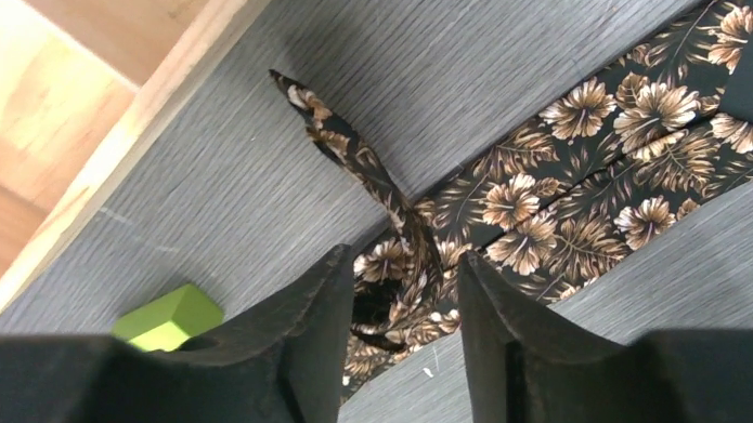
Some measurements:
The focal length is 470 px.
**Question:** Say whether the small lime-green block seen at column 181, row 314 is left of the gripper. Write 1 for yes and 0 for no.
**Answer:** 1

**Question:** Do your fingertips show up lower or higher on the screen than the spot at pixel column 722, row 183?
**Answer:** lower

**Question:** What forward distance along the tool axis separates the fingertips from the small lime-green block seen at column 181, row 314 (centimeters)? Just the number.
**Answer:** 1.3

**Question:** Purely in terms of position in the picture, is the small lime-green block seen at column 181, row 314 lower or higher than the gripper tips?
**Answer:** lower

